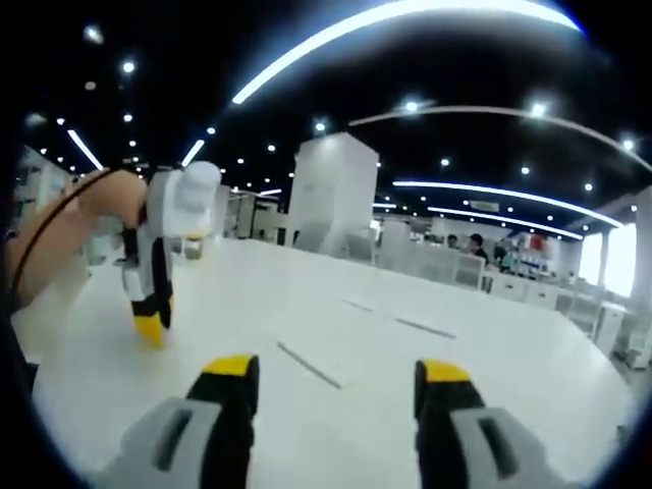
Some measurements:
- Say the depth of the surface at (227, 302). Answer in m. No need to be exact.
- about 0.3 metres
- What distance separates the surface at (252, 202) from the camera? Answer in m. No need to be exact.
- about 4.9 metres
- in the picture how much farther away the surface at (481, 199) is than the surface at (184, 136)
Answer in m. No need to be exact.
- about 1.5 metres
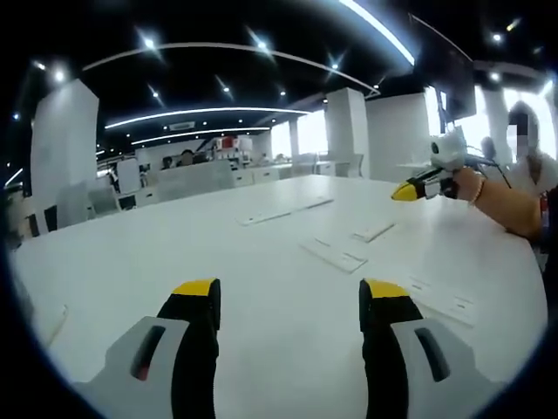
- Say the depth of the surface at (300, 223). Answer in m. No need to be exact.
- about 0.4 metres
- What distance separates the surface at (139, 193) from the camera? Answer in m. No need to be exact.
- about 1.7 metres
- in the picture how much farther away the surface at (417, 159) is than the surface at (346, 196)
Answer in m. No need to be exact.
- about 2.7 metres
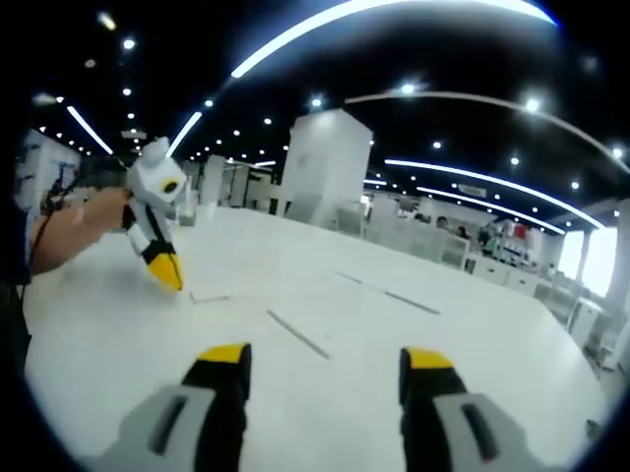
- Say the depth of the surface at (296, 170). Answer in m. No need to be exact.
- about 2.9 metres
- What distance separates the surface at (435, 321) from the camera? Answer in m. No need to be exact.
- about 0.3 metres
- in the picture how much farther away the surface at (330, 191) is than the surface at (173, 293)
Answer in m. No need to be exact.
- about 2.4 metres
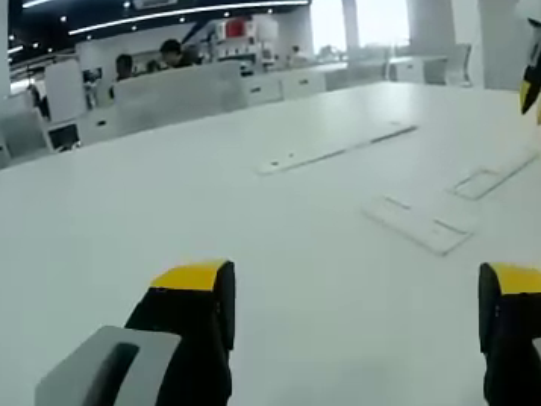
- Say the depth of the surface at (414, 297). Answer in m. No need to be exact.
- about 0.2 metres
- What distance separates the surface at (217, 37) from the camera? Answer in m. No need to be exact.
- about 4.8 metres
